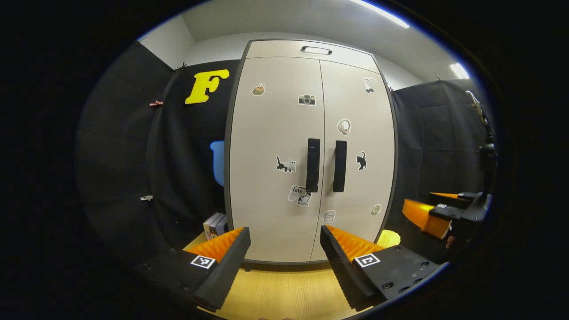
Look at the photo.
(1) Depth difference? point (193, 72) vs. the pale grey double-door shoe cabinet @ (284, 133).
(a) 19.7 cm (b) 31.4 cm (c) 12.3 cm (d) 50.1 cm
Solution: (b) 31.4 cm
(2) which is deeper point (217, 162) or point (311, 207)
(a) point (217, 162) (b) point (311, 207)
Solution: (a) point (217, 162)
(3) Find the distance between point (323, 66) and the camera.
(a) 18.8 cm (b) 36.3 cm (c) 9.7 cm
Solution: (b) 36.3 cm
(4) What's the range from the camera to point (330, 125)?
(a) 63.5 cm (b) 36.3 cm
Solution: (b) 36.3 cm
